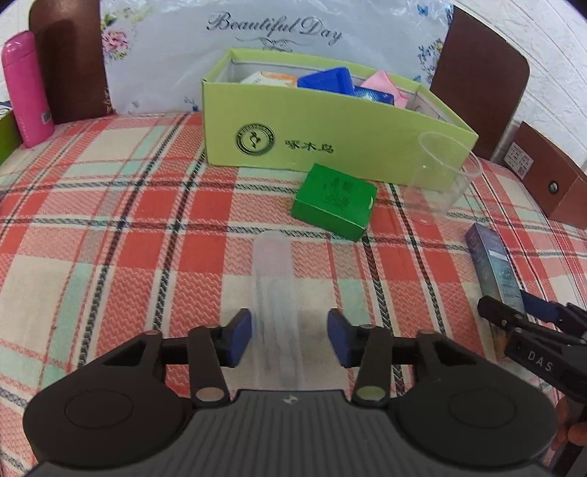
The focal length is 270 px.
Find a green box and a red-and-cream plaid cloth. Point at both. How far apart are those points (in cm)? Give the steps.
Green box: pixel (333, 201), depth ≈ 21.8 cm
Red-and-cream plaid cloth: pixel (123, 236), depth ≈ 18.9 cm
Difference in the image plane ≈ 17.0 cm
Depth difference = 21.8 − 18.9 = 2.9 cm
Total distance = √(difference in the image plane² + depth difference²) = √(17.0² + 2.9²) = 17.2 cm
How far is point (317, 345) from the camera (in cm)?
15.8
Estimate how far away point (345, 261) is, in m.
0.206
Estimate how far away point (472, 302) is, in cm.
20.2
